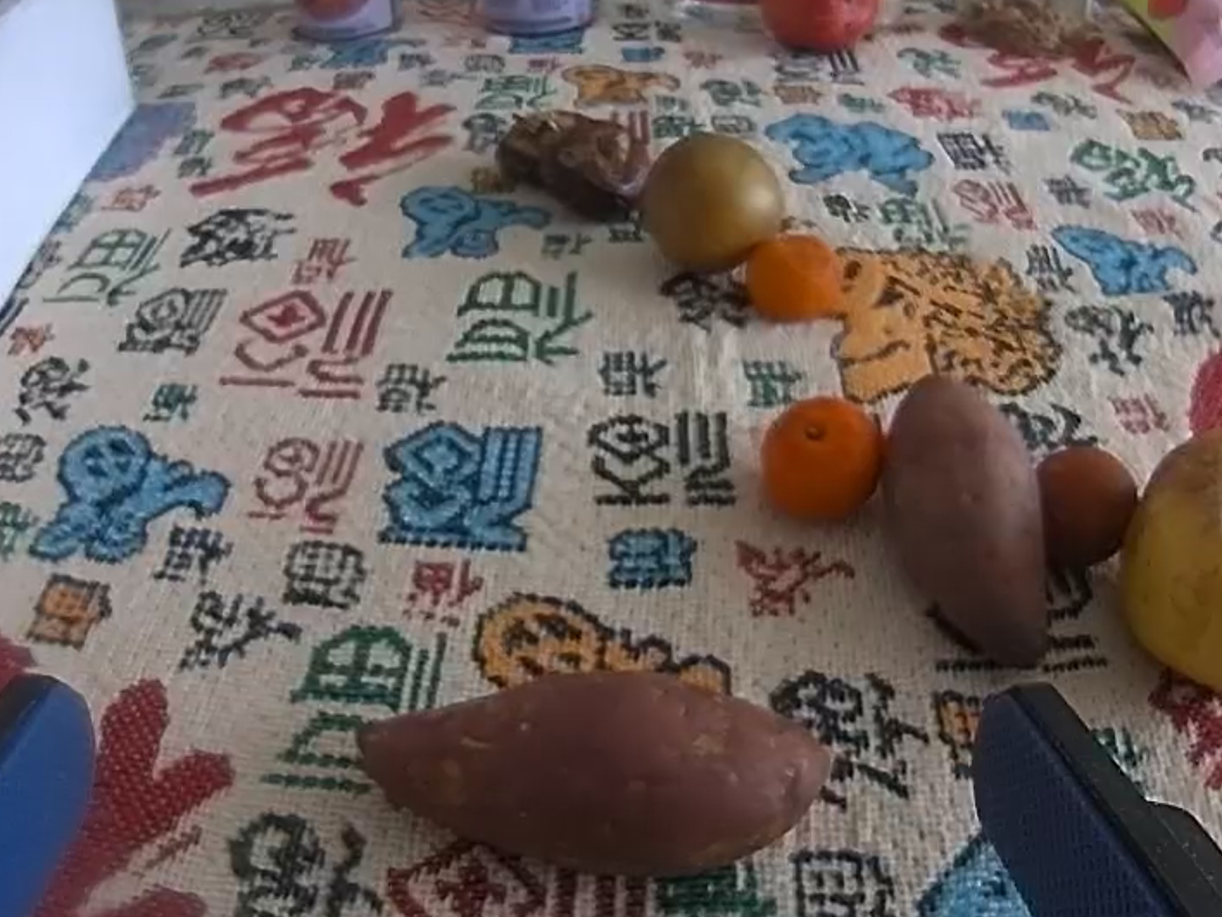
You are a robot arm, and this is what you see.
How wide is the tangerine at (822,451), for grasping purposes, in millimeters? I'd estimate 31 mm.
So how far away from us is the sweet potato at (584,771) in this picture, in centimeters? I'd say 18.3 cm.
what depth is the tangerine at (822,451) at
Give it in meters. It's 0.260 m away.
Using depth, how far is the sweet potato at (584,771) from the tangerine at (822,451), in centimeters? The distance is about 11.3 cm.
